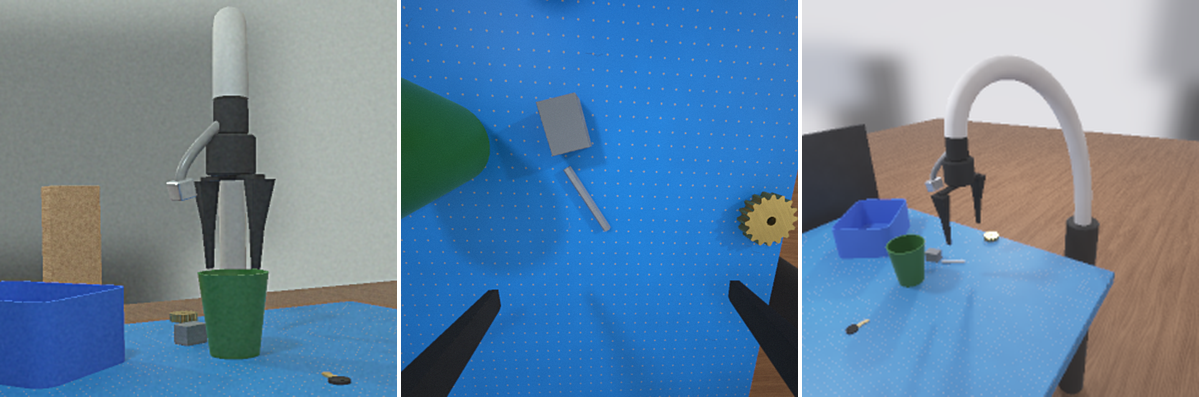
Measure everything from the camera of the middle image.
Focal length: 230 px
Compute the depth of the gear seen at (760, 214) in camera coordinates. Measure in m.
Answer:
About 0.163 metres.
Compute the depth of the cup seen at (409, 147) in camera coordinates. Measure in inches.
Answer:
Looks like 3.6 inches.
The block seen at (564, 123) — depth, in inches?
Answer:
Roughly 5.6 inches.
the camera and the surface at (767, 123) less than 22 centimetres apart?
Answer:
Yes.
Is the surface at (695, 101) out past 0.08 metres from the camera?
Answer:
Yes.
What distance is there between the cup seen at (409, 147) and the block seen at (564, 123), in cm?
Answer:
roughly 7.5 centimetres
